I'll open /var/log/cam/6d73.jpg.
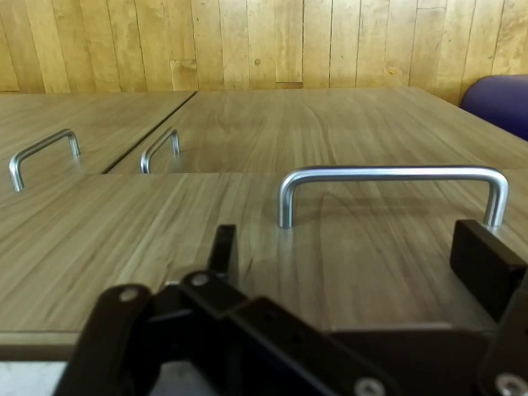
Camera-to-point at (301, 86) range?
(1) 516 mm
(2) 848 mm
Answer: (2)
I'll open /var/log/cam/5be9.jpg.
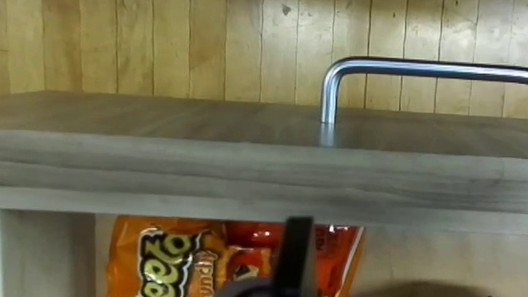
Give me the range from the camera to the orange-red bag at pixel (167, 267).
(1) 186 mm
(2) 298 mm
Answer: (2)
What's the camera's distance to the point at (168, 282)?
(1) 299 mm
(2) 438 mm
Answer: (1)
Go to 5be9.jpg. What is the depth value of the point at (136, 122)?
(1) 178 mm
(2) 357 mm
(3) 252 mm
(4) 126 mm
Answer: (3)
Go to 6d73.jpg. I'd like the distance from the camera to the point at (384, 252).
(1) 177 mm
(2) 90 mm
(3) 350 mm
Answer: (1)
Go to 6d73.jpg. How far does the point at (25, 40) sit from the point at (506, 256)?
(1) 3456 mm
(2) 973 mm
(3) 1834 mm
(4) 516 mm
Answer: (2)
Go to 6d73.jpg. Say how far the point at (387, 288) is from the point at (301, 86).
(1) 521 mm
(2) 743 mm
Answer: (2)
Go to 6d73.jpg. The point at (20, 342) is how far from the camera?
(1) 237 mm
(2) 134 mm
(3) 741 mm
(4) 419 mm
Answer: (2)
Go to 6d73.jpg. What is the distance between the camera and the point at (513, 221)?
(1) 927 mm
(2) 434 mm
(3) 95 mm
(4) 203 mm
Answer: (4)
